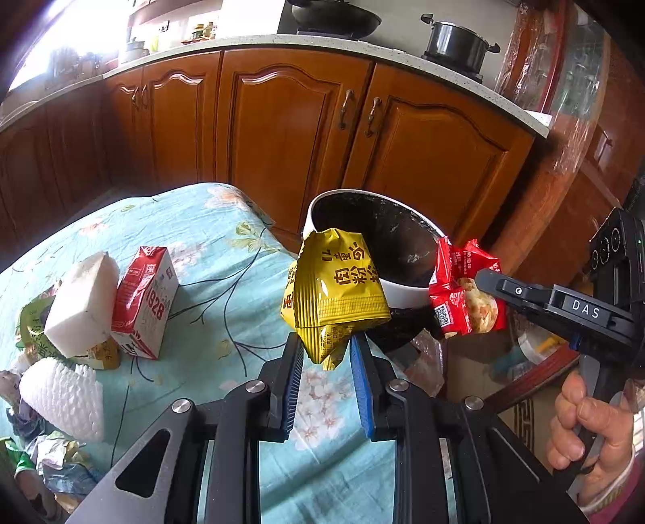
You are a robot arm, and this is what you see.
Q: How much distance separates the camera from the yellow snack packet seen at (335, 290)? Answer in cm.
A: Approximately 12.0cm.
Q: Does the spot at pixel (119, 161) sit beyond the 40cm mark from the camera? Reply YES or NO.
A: YES
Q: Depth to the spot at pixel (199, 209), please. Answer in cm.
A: The spot at pixel (199, 209) sits about 34.0cm away.
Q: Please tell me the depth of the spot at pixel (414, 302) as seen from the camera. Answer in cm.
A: I'd say 24.7cm.
